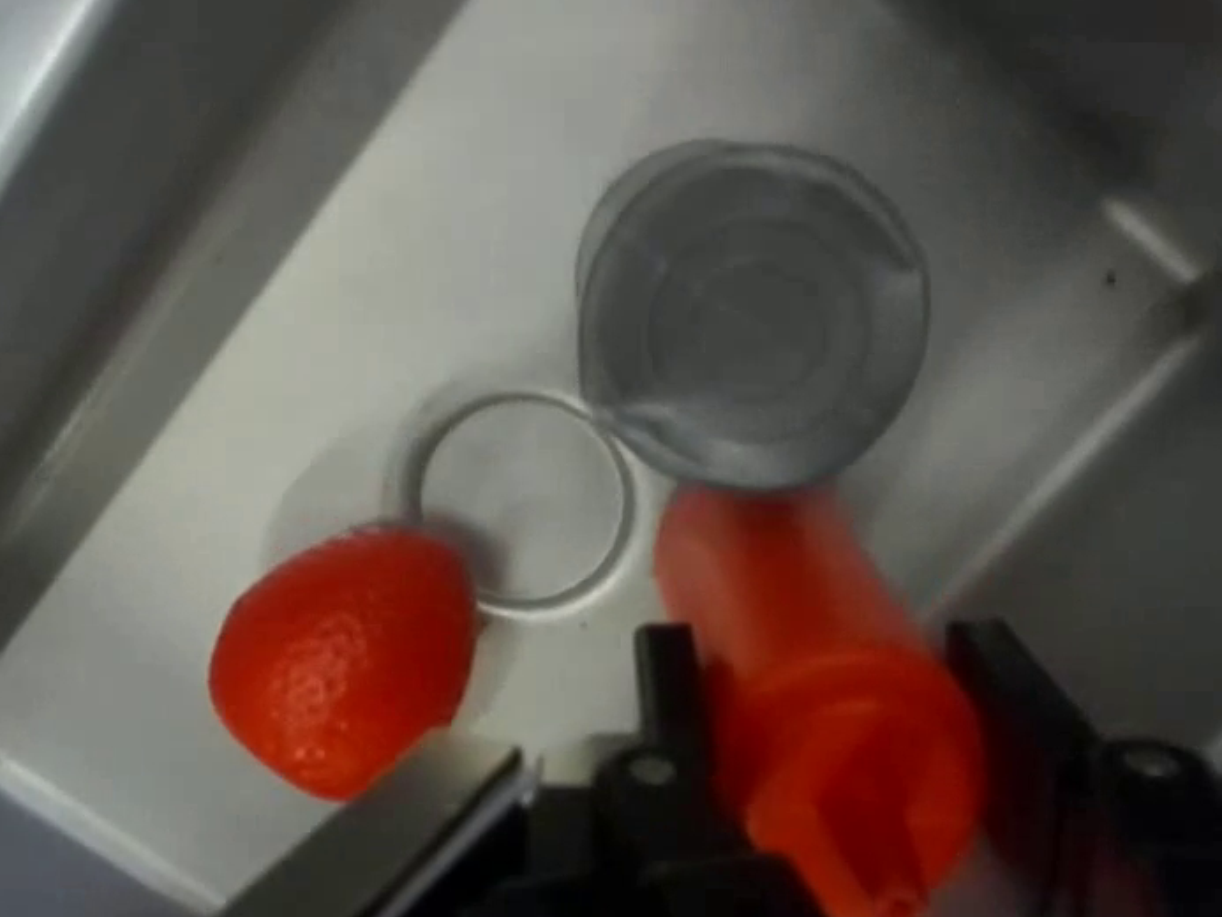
Q1. To swap the rounded red toy fruit at <350, 662> and the small orange-red toy sauce bottle at <822, 686>, which way should someone at the camera slide the small orange-red toy sauce bottle at <822, 686>, right or left?
A1. Left.

Q2. Should a centred tool travel towards or away from the right side of the frame to grab the small orange-red toy sauce bottle at <822, 686>?
A2. Towards.

